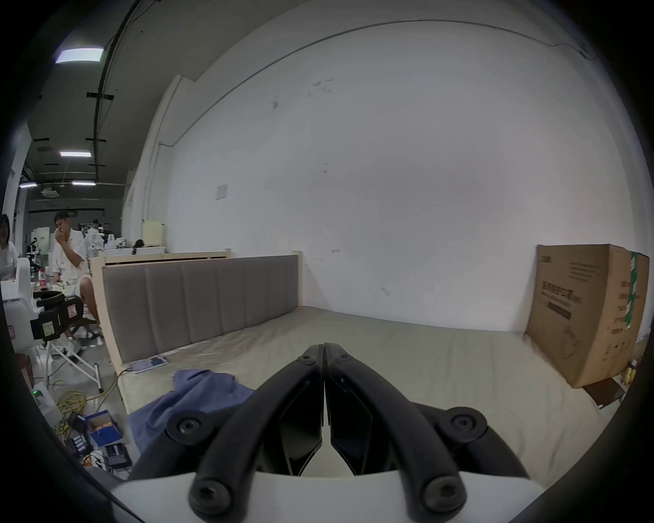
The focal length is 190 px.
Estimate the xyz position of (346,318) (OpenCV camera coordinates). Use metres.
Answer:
(0.113, 0.331, 1.093)

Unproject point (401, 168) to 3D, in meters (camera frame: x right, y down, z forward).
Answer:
(0.436, -0.550, 0.998)

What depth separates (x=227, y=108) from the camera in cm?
183.4

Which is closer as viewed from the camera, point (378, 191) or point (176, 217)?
point (378, 191)

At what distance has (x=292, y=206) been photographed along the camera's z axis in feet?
4.514

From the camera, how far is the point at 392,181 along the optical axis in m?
1.031

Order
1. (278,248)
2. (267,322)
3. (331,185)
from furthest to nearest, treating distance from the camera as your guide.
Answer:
(278,248)
(331,185)
(267,322)

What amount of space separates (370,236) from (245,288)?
75.3 centimetres

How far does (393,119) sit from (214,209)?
1942mm

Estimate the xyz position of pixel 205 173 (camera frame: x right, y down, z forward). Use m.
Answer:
(-1.571, -1.138, 2.008)

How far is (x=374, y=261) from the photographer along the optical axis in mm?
1120

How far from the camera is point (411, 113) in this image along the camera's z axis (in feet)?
3.011

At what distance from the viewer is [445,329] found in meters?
0.878

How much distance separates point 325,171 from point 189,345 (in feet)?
4.177

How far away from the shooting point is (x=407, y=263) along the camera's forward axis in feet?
3.377

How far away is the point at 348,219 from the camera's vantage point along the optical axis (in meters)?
1.177

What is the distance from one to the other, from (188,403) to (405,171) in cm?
137.1

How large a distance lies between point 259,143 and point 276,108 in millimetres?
400

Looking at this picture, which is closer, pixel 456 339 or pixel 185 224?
pixel 456 339

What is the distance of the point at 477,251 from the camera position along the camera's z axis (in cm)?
83.5

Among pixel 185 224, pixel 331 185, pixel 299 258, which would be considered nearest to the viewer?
pixel 331 185

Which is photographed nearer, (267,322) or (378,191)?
(267,322)

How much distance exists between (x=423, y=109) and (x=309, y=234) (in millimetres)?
1162
